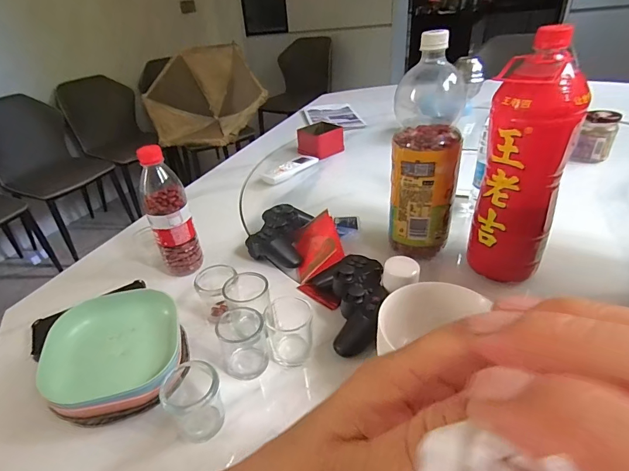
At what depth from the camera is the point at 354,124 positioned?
1.18 meters

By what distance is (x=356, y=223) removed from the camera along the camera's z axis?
636mm

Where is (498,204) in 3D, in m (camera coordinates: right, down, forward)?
(0.223, -0.038, 0.478)

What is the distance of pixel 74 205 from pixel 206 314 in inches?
94.07

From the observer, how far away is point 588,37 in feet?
3.06

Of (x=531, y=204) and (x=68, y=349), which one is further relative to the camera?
(x=531, y=204)

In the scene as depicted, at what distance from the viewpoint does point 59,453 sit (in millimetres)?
345

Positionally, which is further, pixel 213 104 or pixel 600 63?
pixel 213 104

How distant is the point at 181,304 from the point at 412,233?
0.35 meters

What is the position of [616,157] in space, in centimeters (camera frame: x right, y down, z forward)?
(59.8, -15.6, 80.4)

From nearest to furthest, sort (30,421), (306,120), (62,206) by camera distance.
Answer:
(30,421)
(306,120)
(62,206)

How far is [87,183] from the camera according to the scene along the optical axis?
2.16 m

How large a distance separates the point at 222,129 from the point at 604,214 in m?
2.11

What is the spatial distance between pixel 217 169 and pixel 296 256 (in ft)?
1.67

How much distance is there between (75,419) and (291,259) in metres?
0.33

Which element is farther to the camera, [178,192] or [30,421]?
[178,192]

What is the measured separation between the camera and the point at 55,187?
7.195 ft

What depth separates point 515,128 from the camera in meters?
0.42

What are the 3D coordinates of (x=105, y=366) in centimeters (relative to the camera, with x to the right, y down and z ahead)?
(-23.3, 14.6, 39.6)

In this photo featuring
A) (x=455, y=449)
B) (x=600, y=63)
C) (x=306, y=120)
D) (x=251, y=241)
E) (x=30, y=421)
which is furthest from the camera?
(x=306, y=120)

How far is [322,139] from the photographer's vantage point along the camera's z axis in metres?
0.95

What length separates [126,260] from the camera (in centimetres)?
67.1

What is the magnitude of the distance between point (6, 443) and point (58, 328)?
0.12 meters
